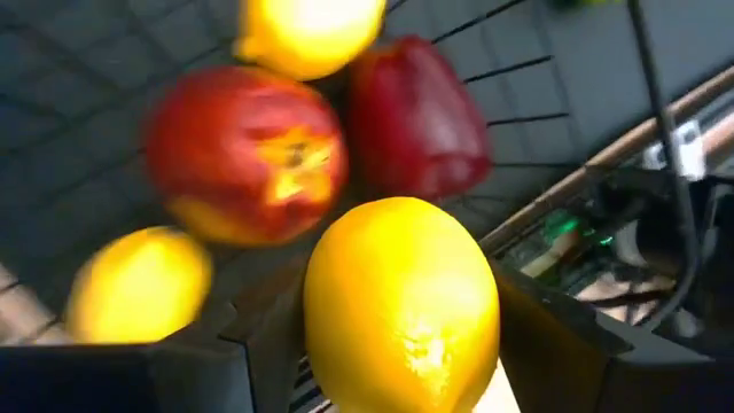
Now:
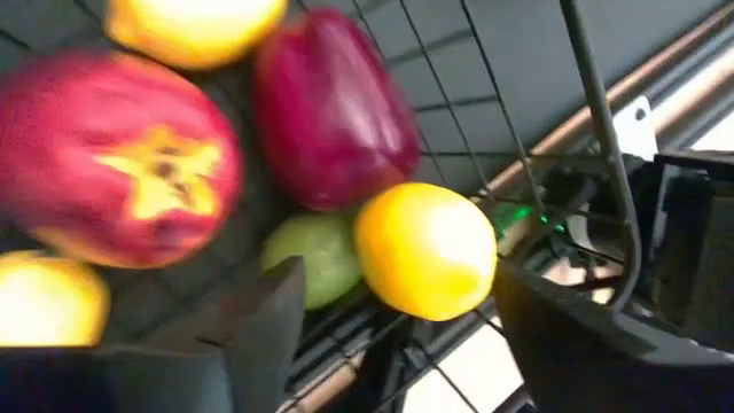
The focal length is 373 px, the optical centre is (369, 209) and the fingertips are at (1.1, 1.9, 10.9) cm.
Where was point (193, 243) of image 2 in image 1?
[309, 225]
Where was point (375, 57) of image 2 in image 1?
[455, 77]
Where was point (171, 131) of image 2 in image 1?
[305, 131]
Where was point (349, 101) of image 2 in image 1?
[434, 114]
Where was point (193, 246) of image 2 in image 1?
[308, 226]
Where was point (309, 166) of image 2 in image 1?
[398, 168]
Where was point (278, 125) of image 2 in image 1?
[371, 132]
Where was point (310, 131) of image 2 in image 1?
[400, 138]
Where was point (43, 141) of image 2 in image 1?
[213, 133]
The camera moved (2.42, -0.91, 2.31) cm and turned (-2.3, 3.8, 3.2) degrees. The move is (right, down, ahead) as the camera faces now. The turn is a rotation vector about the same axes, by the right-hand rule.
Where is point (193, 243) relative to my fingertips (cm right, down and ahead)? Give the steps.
In image 1: (309, 225)
Lens distortion: small
With the camera's turn undone = (309, 225) rotated by (2.3, -3.8, -3.2) degrees = (284, 214)
Disparity in x = 284 - 193 = 91 px
Pixels from centre = 284 - 369 = -85 px
Depth = (focal length * move right - pixels from centre * move ahead) / disparity = (373 * 2.42 - (-85) * 2.31) / 91 = (902.66 - (-196.35)) / 91 = 1099.01 / 91 = 12.1 cm
Right of the camera = (x - centre x) * depth / focal length = (193 - 369) * 12.1 / 373 = -5.7 cm
Down from the camera = (y - centre y) * depth / focal length = (243 - 209) * 12.1 / 373 = 1.1 cm
Offset = (right, down, depth) - fingertips = (-5.7, 1.1, 12.1) - (1.1, 1.9, 10.9) = (-6.8, -0.8, 1.2) cm
Would closing now pinch that exact spot? no
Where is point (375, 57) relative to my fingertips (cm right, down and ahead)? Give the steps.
In image 1: (455, 77)
Lens distortion: small
With the camera's turn undone = (455, 77) rotated by (2.3, -3.8, -3.2) degrees = (423, 58)
Disparity in x = 423 - 375 = 48 px
Pixels from centre = 423 - 369 = 54 px
Depth = (focal length * move right - pixels from centre * move ahead) / disparity = (373 * 2.42 - 54 * 2.31) / 48 = (902.66 - 124.74) / 48 = 777.92 / 48 = 16.2 cm
Right of the camera = (x - centre x) * depth / focal length = (375 - 369) * 16.2 / 373 = 0.3 cm
Down from the camera = (y - centre y) * depth / focal length = (57 - 209) * 16.2 / 373 = -6.6 cm
Offset = (right, down, depth) - fingertips = (0.3, -6.6, 16.2) - (1.1, 1.9, 10.9) = (-0.8, -8.5, 5.3) cm
Would closing now pinch that exact spot? no
